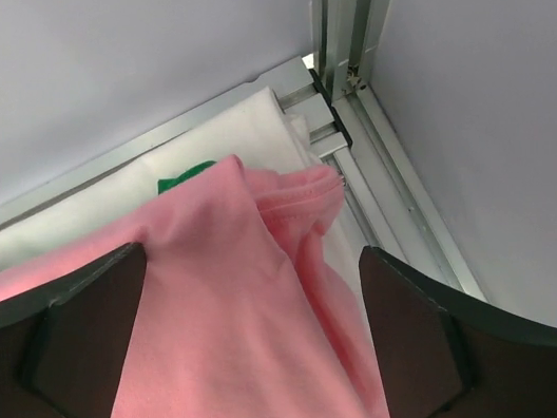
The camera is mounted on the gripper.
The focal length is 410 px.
**Question:** Need to know if the spot at pixel column 114, row 244 is further from the camera than the spot at pixel column 29, row 50. Format: JSON
**Answer:** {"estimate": false}

**Question:** Guess how far the spot at pixel column 424, row 21 is from the lens. [centimeters] Format: JSON
**Answer:** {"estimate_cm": 17.8}

**Question:** Checking: how far is the spot at pixel column 481, row 163 from my camera right now (centimeters)? Format: JSON
**Answer:** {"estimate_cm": 18.9}

**Question:** depth of the spot at pixel column 171, row 235
[centimeters] Format: JSON
**Answer:** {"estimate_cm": 15.1}

**Question:** Is the spot at pixel column 363, row 101 less than 20 cm from the camera? Format: JSON
**Answer:** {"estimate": false}

